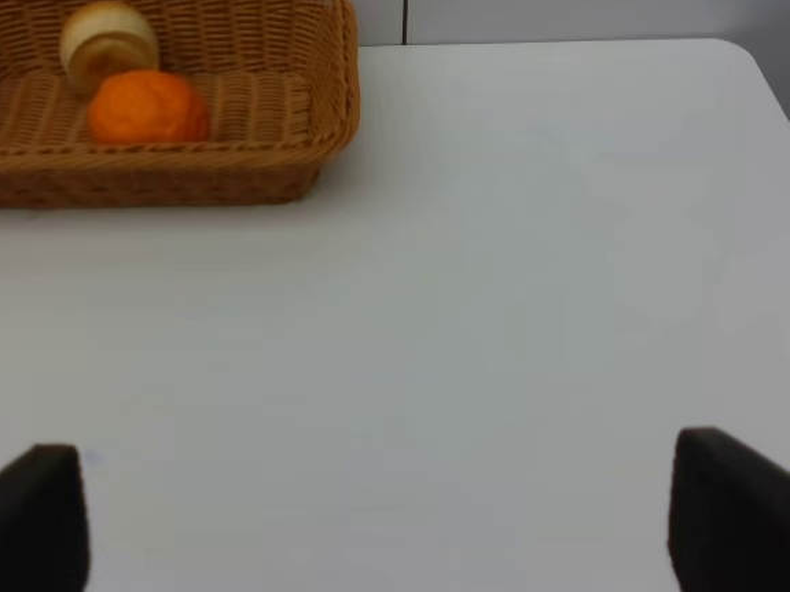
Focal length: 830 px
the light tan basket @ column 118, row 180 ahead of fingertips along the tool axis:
39.2 centimetres.
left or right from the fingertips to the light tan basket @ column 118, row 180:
Left.
